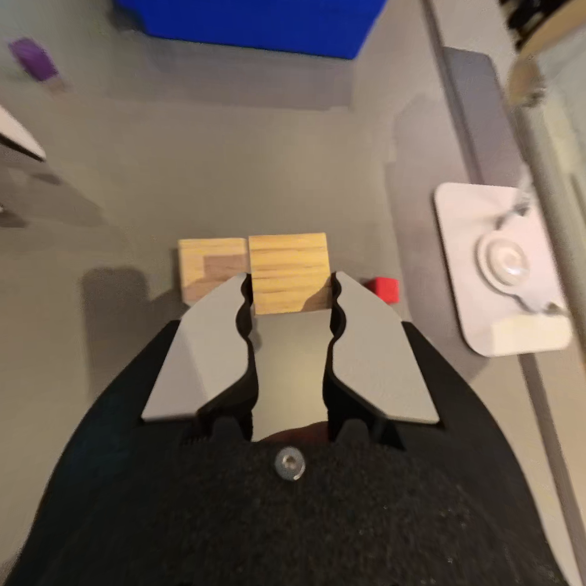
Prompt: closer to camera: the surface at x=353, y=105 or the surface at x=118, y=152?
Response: The surface at x=118, y=152.

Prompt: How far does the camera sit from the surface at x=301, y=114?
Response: 30.8 centimetres.

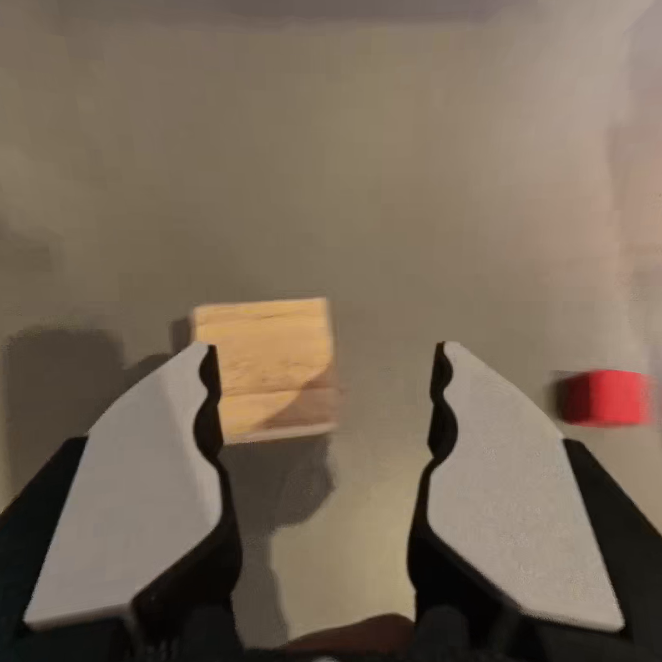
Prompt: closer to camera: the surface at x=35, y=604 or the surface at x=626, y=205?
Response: The surface at x=35, y=604.

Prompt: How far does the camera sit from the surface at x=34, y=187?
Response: 23.4 centimetres.

